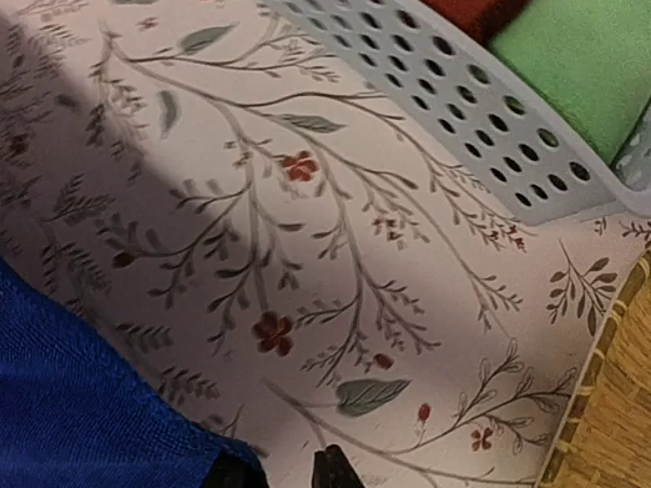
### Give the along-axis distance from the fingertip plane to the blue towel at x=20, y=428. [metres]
Looks like 0.057 metres.

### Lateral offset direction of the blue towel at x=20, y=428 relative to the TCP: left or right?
Left, no doubt.

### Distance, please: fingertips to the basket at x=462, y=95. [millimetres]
The basket at x=462, y=95 is 131 millimetres away.

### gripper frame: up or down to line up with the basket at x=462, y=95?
For pointing at the basket at x=462, y=95, the required vertical shift in the gripper's own frame is up.

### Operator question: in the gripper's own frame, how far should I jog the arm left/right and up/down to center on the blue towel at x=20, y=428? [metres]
The gripper should go 0.129 metres left and 0.071 metres down.

